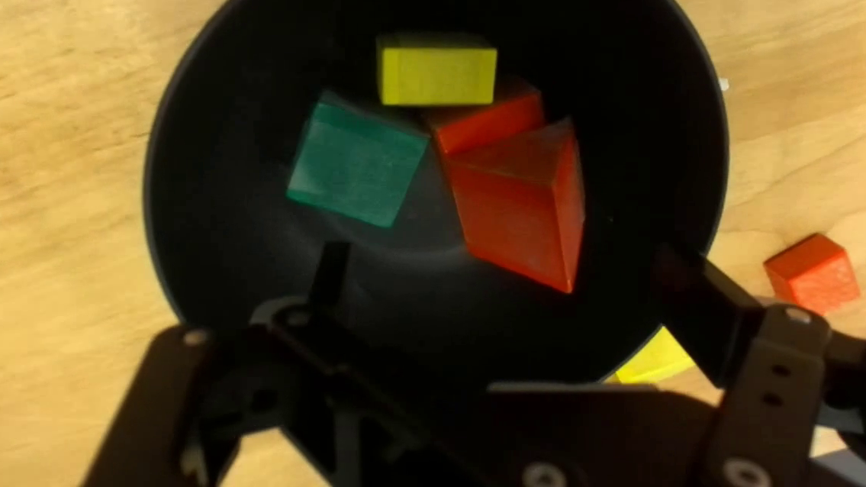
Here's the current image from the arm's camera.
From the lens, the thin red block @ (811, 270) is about 9.9 in away.
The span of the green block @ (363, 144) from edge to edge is 1.6 in.
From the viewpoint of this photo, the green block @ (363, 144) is 7.4 in away.
